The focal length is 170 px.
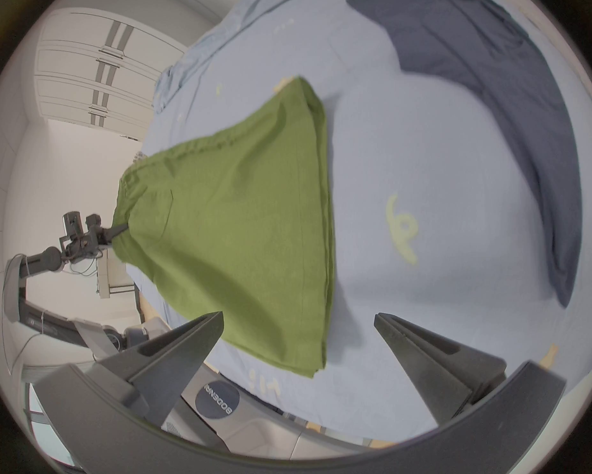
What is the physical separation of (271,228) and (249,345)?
129 mm

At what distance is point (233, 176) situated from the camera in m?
0.180

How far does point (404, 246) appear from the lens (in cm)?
10.8

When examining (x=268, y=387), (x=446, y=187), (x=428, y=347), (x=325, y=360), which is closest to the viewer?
(x=428, y=347)

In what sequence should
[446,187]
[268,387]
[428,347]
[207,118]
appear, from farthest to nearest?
[207,118] > [268,387] > [446,187] > [428,347]

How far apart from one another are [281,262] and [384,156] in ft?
0.430

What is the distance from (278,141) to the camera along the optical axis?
159mm

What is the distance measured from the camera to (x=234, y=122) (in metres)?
0.220

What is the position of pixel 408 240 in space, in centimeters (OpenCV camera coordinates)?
(8.2, 0.3, 10.7)

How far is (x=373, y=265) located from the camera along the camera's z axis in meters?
0.119

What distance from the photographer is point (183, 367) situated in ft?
0.166

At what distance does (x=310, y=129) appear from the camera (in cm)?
14.5

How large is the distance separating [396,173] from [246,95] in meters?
0.263

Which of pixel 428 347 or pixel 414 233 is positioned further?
pixel 414 233

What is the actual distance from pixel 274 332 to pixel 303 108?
23.3 centimetres

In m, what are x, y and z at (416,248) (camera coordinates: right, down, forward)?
(0.087, 0.009, 0.103)

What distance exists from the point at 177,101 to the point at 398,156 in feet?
2.653

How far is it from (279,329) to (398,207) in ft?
0.515

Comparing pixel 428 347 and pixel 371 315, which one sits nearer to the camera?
pixel 428 347

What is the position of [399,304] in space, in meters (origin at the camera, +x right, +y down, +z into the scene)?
(0.078, 0.051, 0.107)

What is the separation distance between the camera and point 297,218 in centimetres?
15.1

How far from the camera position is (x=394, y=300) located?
0.357 feet
